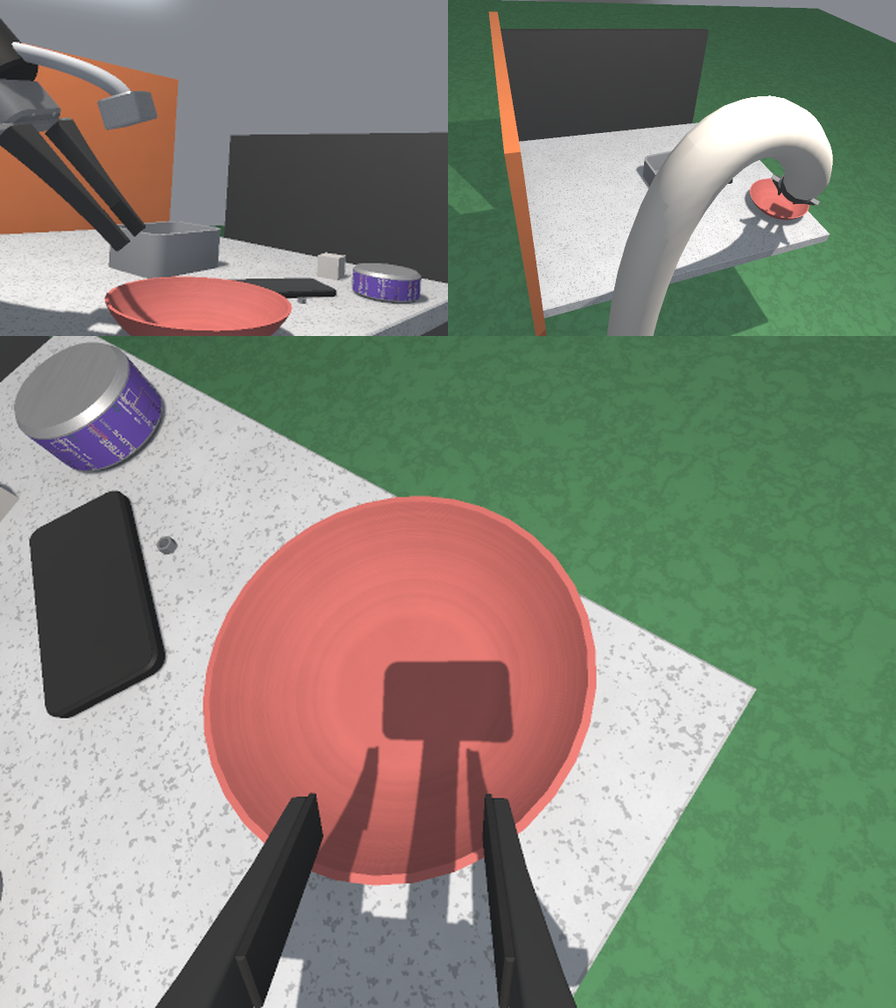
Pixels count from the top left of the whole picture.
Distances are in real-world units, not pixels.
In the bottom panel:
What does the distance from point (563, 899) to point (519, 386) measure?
4.507 feet

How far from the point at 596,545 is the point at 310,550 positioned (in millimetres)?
911

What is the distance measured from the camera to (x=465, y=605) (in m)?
0.195

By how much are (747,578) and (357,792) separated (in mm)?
1028

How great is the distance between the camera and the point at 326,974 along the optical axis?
162 mm

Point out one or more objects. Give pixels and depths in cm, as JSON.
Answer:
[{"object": "phone", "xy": [92, 605], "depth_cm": 23.3}, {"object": "can", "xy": [89, 407], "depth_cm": 24.8}, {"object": "nut", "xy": [167, 545], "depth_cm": 24.2}, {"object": "bowl", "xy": [400, 685], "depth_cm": 19.1}]

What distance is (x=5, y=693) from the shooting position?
23.4 cm

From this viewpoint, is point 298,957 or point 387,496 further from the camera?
point 387,496

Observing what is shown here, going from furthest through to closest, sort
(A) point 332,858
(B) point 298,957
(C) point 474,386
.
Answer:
(C) point 474,386 → (B) point 298,957 → (A) point 332,858

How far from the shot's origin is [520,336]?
121.1 cm

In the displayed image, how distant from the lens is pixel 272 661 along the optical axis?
0.190m

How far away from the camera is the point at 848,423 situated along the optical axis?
94.7 cm

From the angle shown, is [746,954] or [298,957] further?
[746,954]

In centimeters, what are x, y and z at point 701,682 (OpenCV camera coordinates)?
(11.2, 0.5, 17.3)

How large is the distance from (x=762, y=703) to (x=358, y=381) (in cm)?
144.4

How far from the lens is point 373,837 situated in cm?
15.4

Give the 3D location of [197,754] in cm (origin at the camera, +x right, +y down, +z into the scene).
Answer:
(-12.8, 4.3, 20.1)

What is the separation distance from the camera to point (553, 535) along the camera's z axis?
0.981m
